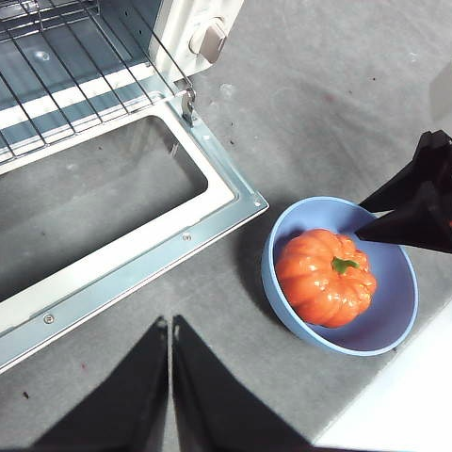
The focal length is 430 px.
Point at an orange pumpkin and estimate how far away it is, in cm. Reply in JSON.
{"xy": [328, 282], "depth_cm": 34.0}
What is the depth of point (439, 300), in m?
0.437
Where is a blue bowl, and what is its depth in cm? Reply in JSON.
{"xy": [382, 327], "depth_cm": 35.6}
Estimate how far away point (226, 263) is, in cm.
39.0
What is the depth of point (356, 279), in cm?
34.8
